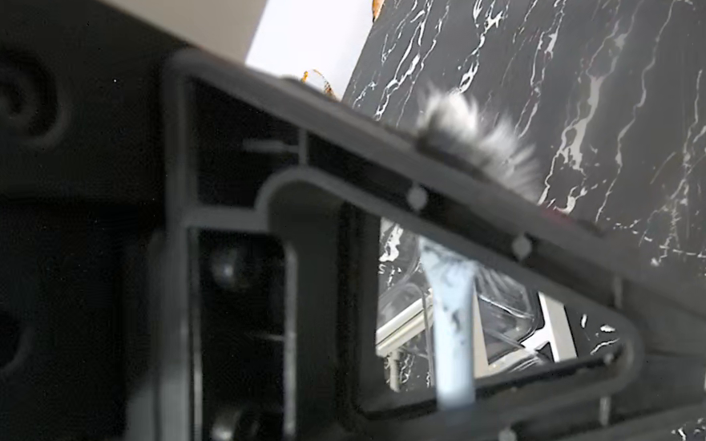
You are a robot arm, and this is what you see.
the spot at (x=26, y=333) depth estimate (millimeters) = 71
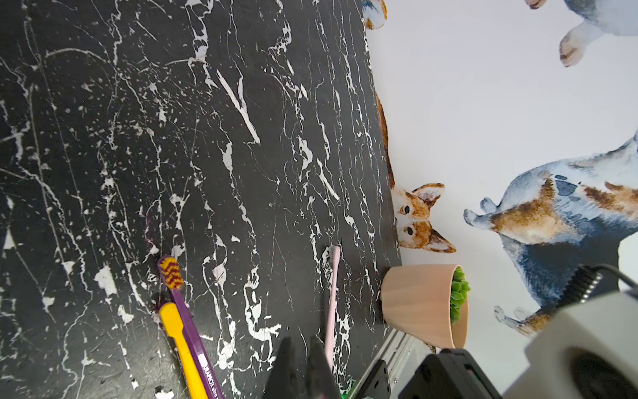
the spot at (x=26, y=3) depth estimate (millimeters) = 157
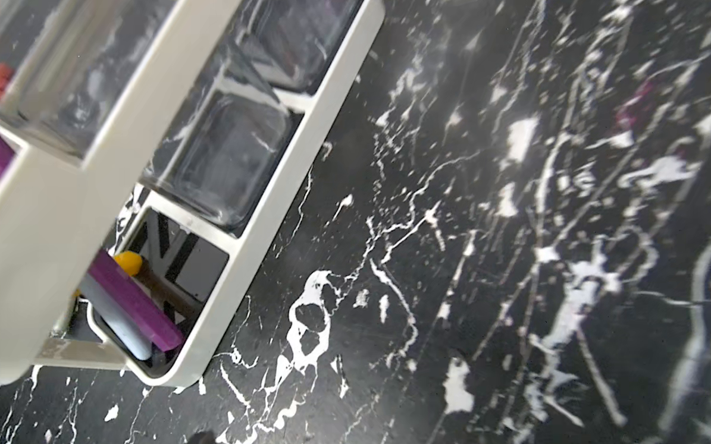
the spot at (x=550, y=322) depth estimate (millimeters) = 149
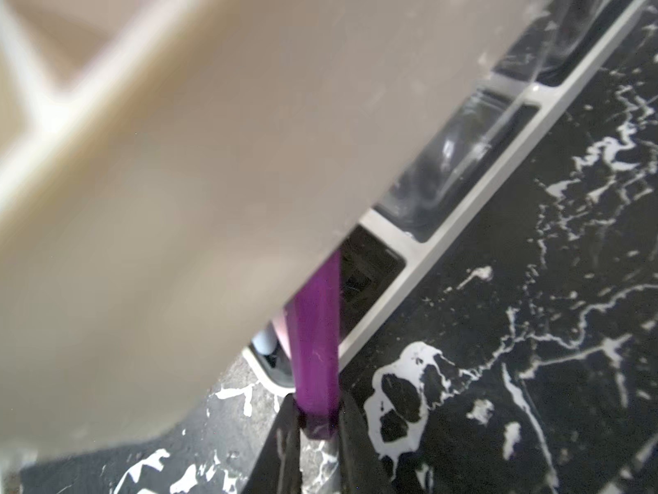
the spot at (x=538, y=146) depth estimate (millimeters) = 123
